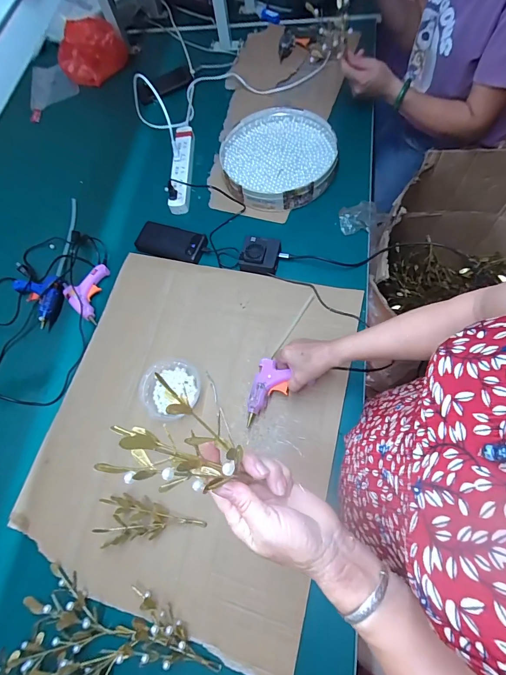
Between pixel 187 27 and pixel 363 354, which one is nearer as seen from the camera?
pixel 363 354

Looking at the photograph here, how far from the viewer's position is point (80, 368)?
698mm

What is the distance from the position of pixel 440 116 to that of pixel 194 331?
2.566 feet

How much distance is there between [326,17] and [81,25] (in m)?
0.779

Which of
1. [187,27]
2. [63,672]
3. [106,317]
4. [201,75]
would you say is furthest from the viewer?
[187,27]

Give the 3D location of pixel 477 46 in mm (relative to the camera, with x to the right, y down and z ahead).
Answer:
(463, -600, 712)

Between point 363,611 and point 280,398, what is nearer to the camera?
point 363,611

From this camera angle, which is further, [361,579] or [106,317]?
[106,317]

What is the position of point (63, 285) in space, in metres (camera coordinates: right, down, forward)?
(-0.434, -0.120, 0.793)

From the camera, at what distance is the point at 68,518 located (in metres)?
0.605

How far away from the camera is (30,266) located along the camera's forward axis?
0.853 m

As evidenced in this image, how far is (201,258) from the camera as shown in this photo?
770 mm

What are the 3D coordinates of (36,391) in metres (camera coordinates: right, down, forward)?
(-0.444, 0.111, 0.710)

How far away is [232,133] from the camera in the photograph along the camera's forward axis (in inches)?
35.54

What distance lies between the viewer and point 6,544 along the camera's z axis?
611 mm

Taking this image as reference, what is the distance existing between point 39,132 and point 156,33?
0.641 m

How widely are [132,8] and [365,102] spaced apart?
1.153 meters

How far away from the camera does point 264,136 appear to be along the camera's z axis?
2.915 ft

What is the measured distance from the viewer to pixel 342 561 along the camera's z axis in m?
0.289

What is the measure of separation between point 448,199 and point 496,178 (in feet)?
0.358

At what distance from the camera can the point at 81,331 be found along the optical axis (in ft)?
2.429

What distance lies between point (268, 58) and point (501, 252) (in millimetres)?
905

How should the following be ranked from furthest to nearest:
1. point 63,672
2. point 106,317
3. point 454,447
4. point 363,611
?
point 106,317, point 63,672, point 363,611, point 454,447
